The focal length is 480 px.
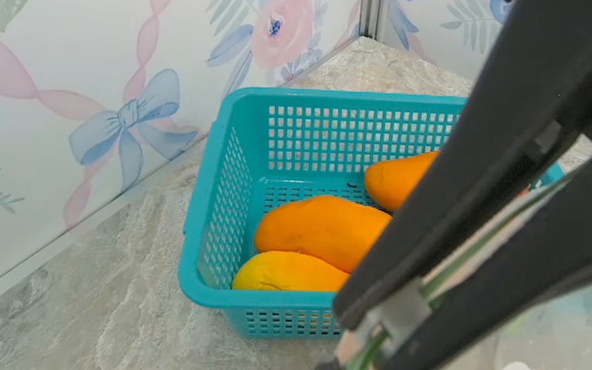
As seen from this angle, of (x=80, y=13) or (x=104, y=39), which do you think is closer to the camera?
(x=80, y=13)

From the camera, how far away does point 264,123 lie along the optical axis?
1.871ft

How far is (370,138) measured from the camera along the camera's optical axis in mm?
580

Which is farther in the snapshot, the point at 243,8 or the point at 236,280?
the point at 243,8

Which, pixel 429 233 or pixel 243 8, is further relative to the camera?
pixel 243 8

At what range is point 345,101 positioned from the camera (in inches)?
21.91

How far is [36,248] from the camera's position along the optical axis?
21.77 inches

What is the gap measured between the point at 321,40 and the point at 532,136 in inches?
30.86

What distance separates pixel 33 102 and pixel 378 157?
0.372 m

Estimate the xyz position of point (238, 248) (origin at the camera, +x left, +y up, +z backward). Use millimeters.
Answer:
(55, -56, -509)

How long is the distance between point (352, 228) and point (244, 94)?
0.627 feet

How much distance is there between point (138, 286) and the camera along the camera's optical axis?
0.505 metres

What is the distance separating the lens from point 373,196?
1.839 ft

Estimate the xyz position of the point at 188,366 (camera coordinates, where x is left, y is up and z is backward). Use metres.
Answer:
(0.089, -0.142, -0.452)

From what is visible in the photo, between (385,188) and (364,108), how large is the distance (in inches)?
3.61

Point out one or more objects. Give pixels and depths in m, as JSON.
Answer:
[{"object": "basket", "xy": [231, 193], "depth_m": 0.501}]

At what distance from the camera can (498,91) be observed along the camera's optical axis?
0.073 metres

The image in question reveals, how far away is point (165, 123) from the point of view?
0.622 m
